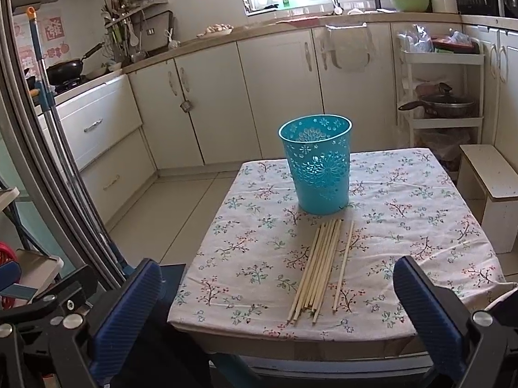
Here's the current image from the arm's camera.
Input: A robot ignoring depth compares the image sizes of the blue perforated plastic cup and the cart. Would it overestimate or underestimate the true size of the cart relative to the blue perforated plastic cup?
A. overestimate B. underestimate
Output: B. underestimate
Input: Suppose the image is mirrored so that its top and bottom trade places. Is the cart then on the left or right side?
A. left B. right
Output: B. right
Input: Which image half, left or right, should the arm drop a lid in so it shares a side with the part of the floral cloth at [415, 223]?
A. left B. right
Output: B. right
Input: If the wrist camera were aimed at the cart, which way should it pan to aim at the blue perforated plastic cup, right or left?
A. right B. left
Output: B. left
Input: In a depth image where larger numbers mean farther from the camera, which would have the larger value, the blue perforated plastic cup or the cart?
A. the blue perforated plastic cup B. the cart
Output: B. the cart
